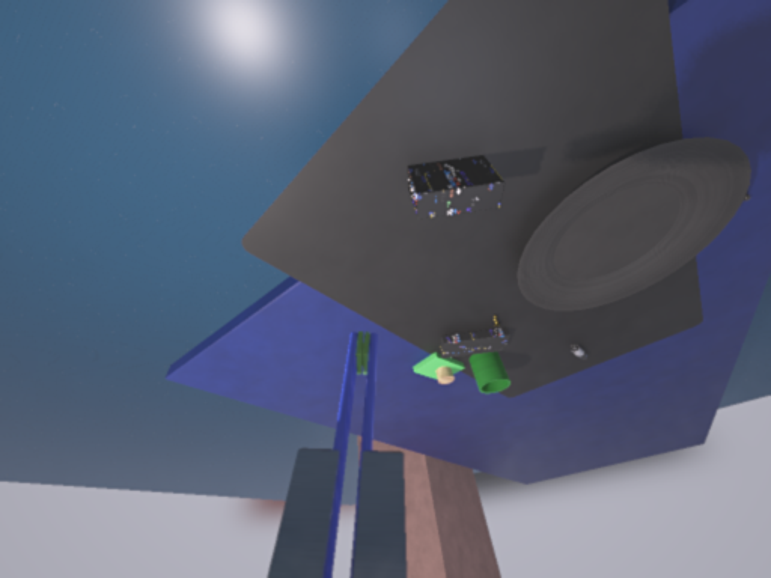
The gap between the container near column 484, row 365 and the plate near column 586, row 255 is 5.4 inches.
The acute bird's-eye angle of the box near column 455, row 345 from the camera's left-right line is 4 deg.
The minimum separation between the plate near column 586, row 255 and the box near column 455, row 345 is 2.8 inches.
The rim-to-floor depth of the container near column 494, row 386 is 2.1 inches.
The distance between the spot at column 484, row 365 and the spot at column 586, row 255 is 9.5 inches.
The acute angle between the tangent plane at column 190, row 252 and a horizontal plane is 0 deg.
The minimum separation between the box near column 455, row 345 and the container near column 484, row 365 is 0.6 inches.
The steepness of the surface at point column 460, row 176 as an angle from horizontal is 90 deg.
